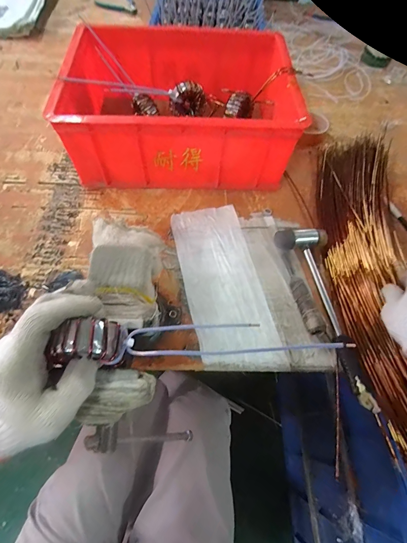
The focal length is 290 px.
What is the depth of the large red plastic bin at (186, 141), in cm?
56.1
